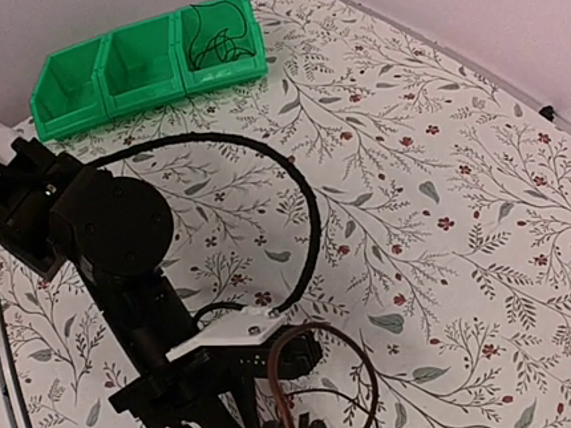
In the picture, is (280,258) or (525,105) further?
(525,105)

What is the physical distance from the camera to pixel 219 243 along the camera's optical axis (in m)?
0.48

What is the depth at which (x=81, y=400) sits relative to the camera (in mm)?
389

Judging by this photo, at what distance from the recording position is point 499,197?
0.46m

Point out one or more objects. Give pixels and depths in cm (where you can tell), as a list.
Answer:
- black cable (215, 40)
- dark brown cable (275, 384)
- green three-compartment bin (146, 63): 73.4 cm

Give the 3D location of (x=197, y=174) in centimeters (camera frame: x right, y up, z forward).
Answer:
(-10.9, 4.8, 55.0)

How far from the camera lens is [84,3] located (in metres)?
0.71

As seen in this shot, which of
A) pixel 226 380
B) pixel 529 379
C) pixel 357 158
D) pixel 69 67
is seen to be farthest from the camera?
pixel 69 67

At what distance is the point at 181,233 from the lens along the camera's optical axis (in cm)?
49.7

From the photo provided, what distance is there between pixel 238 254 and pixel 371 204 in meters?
0.15

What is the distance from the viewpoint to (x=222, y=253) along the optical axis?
1.550ft

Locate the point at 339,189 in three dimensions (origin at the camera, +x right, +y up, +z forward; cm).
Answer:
(6.0, 2.7, 49.9)

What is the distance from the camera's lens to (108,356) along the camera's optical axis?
1.361 ft

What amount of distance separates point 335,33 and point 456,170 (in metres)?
0.34

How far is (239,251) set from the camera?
18.46 inches

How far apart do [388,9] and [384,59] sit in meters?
0.16

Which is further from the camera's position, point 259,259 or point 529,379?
point 259,259

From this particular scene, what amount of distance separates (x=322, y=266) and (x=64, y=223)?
0.881 ft
